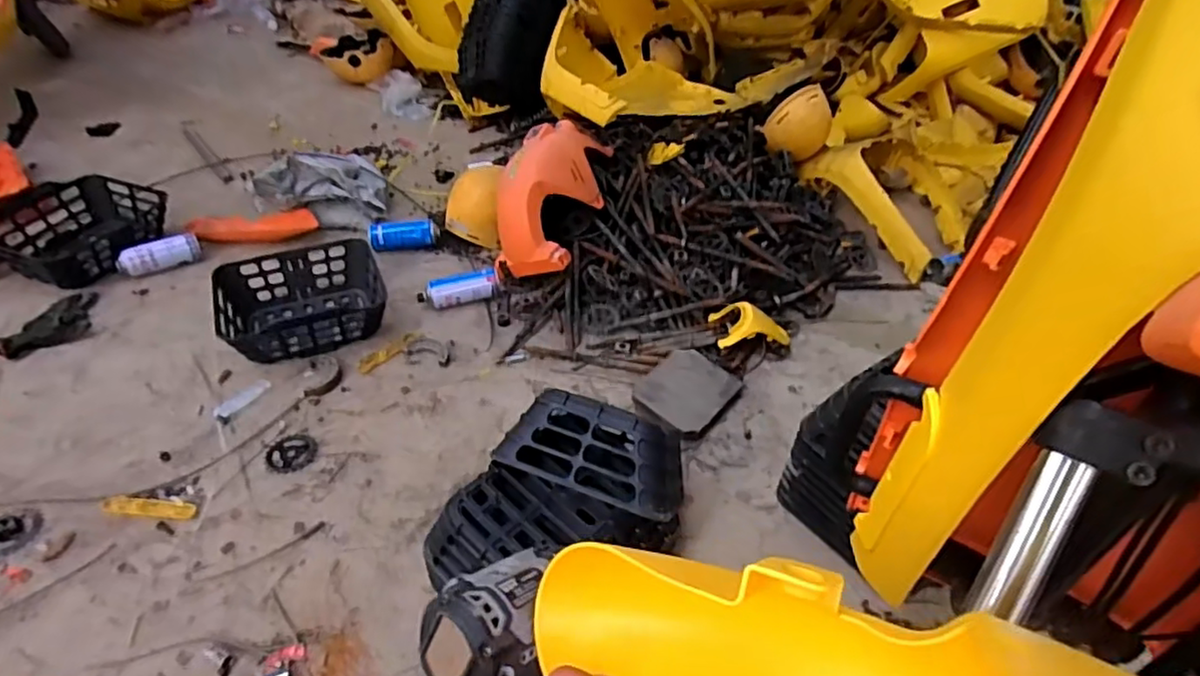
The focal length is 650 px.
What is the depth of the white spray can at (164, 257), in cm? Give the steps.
Endpoints: (116, 267), (200, 244)
Physical size ≈ 20.8 cm
Size in the image = √((200 − 116)² + (267 − 244)²) = 87 px
Depth = focal length × physical size / size in the image = 650 × 20.8 / 87 = 155.4 cm
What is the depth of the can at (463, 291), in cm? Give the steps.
Endpoints: (419, 296), (497, 278)
Physical size ≈ 18.5 cm
Size in the image = √((497 − 419)² + (296 − 278)²) = 80 px
Depth = focal length × physical size / size in the image = 650 × 18.5 / 80 = 150.3 cm
